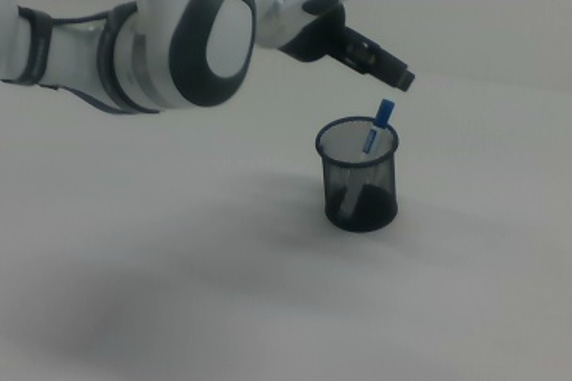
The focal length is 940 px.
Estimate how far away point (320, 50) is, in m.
0.91
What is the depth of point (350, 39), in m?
0.92
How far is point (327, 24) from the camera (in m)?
0.90
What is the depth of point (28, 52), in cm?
79.6
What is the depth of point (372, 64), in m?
0.91
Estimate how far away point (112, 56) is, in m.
0.83
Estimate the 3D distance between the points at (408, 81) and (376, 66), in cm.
8.5
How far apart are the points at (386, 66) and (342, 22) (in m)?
0.06
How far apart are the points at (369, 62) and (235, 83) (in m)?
0.17
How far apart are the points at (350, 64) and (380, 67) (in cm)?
4.3
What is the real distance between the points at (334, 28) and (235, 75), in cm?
15.7
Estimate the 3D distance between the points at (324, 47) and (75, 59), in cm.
24.2
